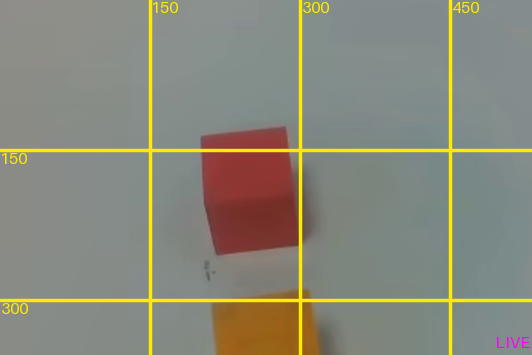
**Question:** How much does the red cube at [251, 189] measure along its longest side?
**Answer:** Roughly 2.6 inches.

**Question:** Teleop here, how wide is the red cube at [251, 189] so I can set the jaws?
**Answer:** About 1.8 inches across.

